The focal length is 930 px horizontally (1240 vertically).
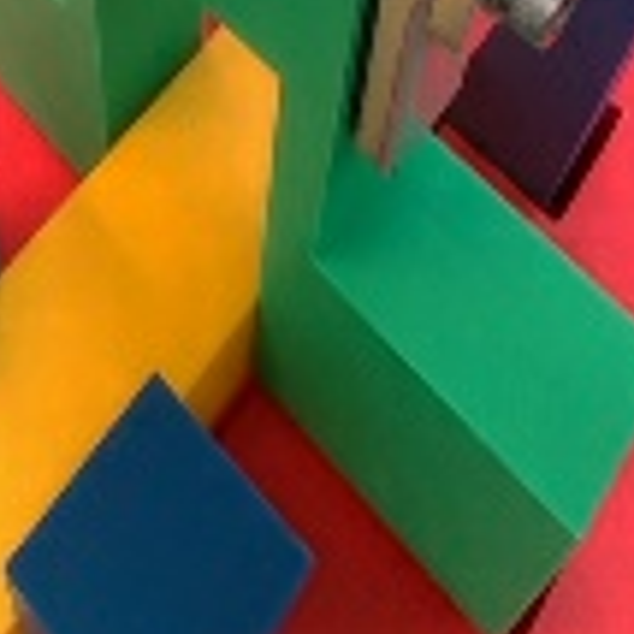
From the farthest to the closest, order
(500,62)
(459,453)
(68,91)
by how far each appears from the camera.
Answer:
(500,62) → (68,91) → (459,453)

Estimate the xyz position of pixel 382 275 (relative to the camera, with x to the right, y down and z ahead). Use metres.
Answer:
(0.010, -0.005, 0.153)

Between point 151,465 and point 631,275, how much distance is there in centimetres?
13.3

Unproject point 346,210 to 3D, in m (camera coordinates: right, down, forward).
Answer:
(0.005, -0.013, 0.154)

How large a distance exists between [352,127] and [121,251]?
5.5 cm

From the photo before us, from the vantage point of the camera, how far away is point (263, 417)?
0.195 m

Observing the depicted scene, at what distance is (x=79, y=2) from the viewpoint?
0.529 ft

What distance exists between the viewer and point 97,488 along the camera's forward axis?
0.127 metres

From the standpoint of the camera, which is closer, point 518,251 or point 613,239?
point 518,251

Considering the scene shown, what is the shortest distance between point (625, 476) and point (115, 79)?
0.395 ft

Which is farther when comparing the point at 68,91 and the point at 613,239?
the point at 613,239

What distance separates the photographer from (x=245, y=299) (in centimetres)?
17.1

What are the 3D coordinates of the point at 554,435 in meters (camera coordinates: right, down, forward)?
(0.035, 0.013, 0.147)

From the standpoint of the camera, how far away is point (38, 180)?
204 mm

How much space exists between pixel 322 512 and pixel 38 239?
0.069 metres

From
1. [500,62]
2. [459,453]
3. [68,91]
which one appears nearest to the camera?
[459,453]

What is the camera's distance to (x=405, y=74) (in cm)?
12.0

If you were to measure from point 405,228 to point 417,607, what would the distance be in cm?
6.1

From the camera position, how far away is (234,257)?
0.570 feet

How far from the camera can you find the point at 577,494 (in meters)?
0.144

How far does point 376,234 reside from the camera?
15.5cm

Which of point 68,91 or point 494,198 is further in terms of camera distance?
point 68,91
